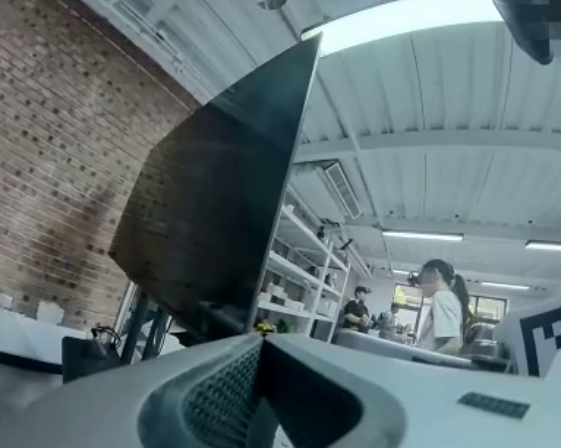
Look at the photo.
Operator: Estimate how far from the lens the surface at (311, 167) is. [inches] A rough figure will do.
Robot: 97 inches from the camera.
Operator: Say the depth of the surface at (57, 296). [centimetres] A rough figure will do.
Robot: Around 96 centimetres.
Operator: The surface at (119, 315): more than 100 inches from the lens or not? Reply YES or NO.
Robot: NO
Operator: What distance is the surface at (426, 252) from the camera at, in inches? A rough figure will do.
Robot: Approximately 162 inches.
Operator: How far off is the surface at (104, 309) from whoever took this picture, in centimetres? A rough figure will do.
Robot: It's roughly 121 centimetres from the lens.
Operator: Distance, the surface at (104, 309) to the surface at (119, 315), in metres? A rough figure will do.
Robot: roughly 0.11 metres
